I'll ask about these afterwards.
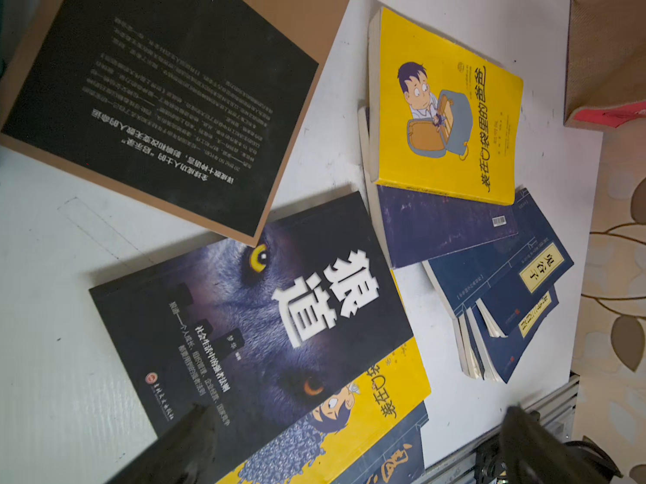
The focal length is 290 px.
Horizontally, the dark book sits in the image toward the left.
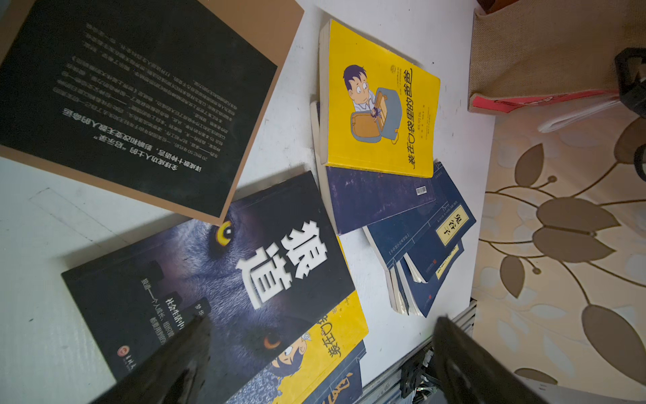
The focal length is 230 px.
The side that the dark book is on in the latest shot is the left.
